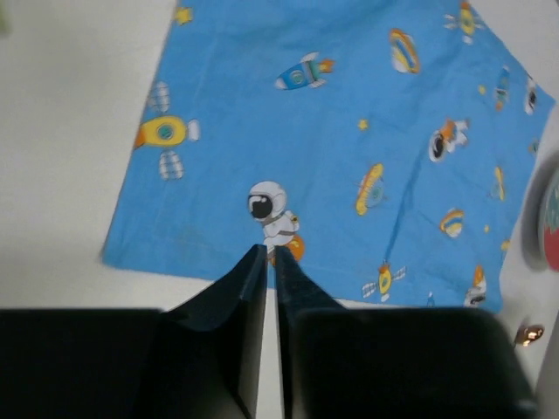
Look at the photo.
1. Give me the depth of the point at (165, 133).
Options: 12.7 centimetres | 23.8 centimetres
23.8 centimetres
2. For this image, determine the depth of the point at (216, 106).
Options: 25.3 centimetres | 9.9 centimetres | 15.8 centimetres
25.3 centimetres
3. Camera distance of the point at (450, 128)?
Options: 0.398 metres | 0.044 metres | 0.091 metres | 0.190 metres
0.398 metres
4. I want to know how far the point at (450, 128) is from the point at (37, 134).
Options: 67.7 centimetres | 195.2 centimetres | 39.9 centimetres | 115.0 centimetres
39.9 centimetres
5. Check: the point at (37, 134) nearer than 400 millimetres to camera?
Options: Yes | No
Yes
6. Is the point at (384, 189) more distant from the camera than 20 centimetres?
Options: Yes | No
Yes
